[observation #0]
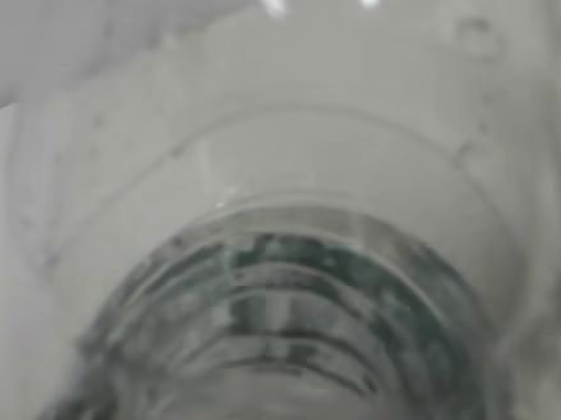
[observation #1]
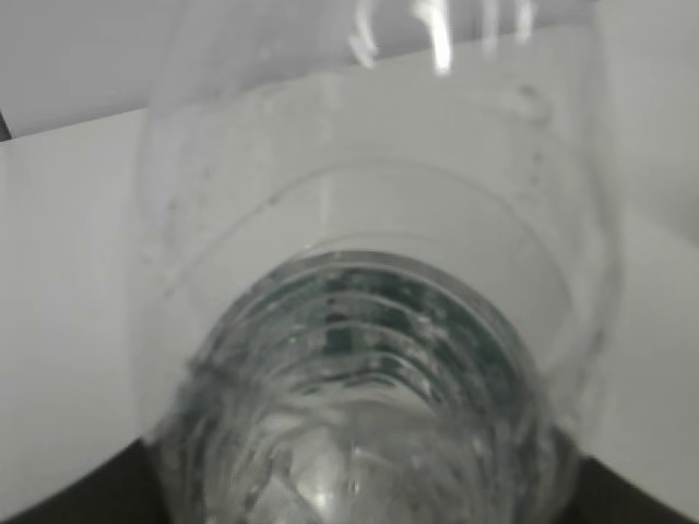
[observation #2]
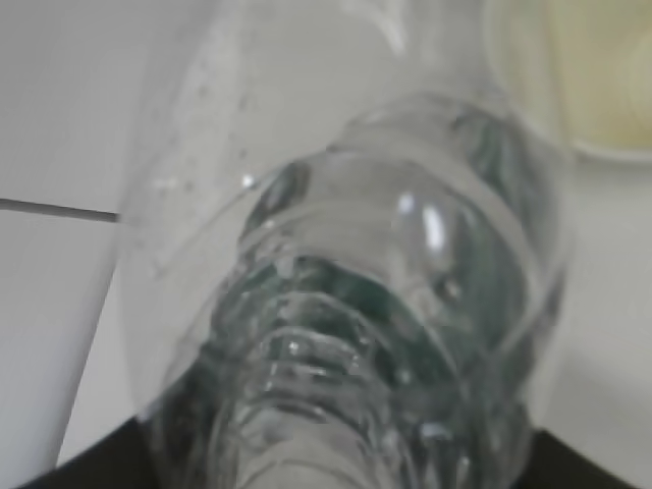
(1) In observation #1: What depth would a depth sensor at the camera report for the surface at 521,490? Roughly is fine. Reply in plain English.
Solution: The camera's distance to the surface at 521,490 comes out to 8 centimetres.
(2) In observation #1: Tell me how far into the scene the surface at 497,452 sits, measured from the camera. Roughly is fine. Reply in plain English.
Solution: Relative to the camera, the surface at 497,452 sits at a depth of 9 centimetres.
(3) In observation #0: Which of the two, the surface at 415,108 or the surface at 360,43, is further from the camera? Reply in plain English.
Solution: Of the surface at 415,108 and the surface at 360,43, the one sitting further away is the surface at 360,43.
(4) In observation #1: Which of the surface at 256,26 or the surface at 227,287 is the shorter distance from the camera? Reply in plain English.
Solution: When the surface at 256,26 and the surface at 227,287 are compared by distance to the camera, the closer is the surface at 227,287.
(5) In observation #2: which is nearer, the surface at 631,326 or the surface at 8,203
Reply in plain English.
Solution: In the depth comparison of the surface at 631,326 and the surface at 8,203, the closer one is the surface at 631,326.
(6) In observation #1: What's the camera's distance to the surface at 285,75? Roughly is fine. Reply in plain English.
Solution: From the lens, the surface at 285,75 is about 41 centimetres away.
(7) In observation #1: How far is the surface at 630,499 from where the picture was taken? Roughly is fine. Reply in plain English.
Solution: Relative to the camera, the surface at 630,499 sits at a depth of 7 centimetres.
